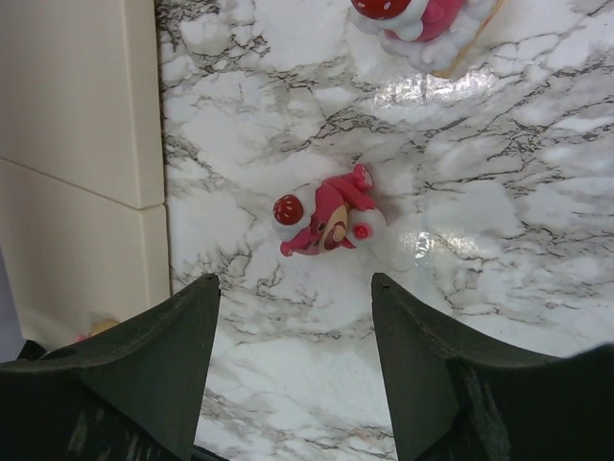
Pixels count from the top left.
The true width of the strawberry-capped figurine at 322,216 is 32 mm.
